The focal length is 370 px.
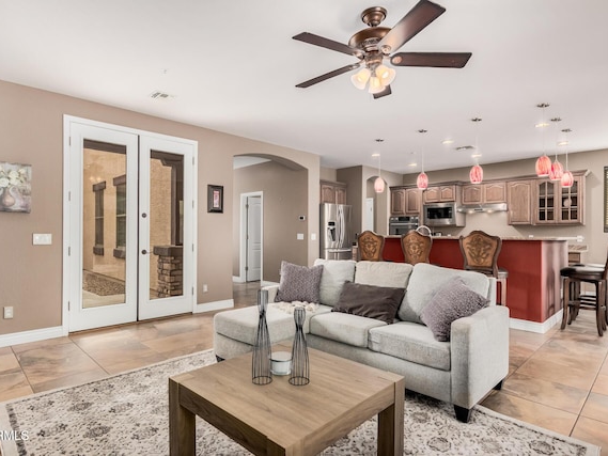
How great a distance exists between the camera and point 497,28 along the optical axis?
9.23 ft

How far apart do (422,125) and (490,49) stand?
2.26 meters

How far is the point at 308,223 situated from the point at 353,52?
16.2 feet

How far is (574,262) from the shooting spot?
6.52 meters

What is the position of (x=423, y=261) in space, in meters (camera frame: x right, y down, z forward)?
(1.52, 0.42, 4.82)

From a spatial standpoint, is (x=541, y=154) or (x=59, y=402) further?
(x=541, y=154)

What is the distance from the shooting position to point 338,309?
133 inches

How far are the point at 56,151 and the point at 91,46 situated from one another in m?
1.57

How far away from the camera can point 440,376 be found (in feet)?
7.96

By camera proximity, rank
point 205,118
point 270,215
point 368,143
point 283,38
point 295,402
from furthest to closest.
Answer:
point 270,215 → point 368,143 → point 205,118 → point 283,38 → point 295,402

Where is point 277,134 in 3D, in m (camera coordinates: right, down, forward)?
(-0.43, -1.49, 5.91)

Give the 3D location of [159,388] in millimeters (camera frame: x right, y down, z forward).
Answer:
(-1089, 1208, 2796)

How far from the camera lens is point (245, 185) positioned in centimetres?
888

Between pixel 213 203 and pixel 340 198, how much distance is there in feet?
12.3

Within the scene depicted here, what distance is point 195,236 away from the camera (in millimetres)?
5345

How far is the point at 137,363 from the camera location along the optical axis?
10.9 feet

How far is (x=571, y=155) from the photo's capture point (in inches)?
285

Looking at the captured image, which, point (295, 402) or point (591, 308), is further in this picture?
point (591, 308)

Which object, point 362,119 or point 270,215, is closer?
point 362,119

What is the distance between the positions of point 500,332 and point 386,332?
0.80 m

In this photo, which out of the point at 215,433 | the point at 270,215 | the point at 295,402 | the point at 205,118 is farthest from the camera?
the point at 270,215

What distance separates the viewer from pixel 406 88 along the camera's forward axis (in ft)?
13.0

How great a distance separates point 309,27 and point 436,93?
1.92m
